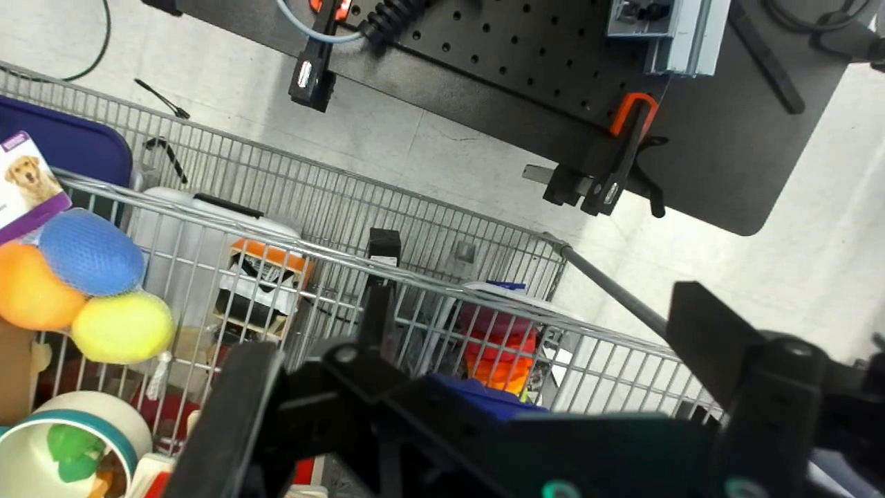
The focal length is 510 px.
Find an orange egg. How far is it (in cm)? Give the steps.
Pixel: (41, 305)
Edge pixels: (43, 256), (43, 329)
Apparent size = 329 − 256 = 73 px
Real size ≈ 6.4 cm
Distance = focal length × real size ÷ apparent size = 510 × 6.4 ÷ 73 = 44.7 cm
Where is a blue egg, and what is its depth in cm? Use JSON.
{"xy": [93, 256], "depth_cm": 42.0}
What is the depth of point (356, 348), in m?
0.12
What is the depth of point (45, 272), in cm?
42.3
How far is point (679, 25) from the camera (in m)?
0.39
